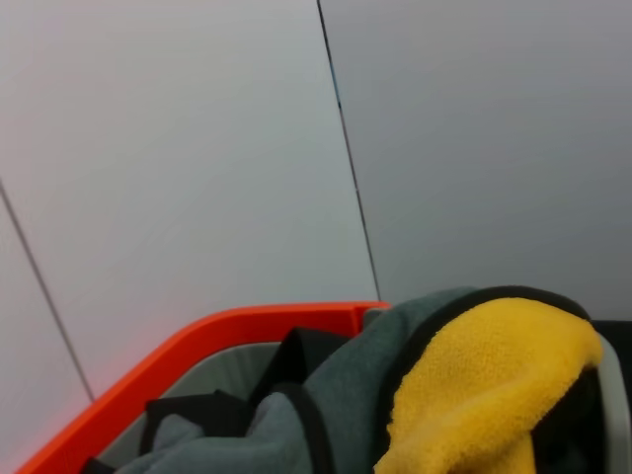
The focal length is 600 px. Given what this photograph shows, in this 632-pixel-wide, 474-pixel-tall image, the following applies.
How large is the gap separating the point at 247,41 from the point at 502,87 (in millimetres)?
209

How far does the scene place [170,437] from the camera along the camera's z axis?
0.831 ft

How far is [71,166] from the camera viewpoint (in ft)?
1.05

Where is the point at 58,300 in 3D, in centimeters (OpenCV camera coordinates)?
(-12.9, 3.1, 31.3)

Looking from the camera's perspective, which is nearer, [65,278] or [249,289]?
[65,278]

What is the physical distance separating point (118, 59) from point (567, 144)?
35.4cm

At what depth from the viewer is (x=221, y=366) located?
0.38 metres

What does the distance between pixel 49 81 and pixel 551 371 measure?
10.59 inches

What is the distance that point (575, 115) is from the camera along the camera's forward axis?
1.591 ft

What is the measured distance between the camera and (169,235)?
37.9cm

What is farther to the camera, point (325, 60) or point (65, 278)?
point (325, 60)

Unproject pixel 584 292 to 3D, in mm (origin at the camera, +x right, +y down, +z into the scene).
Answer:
(248, 48, 549)

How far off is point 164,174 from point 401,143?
239 mm

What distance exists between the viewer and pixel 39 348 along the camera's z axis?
0.30 m

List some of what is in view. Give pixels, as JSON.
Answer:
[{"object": "towel", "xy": [484, 386]}]

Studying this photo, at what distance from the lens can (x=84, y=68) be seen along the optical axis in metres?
0.33

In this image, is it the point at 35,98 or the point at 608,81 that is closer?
the point at 35,98

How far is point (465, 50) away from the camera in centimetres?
48.7
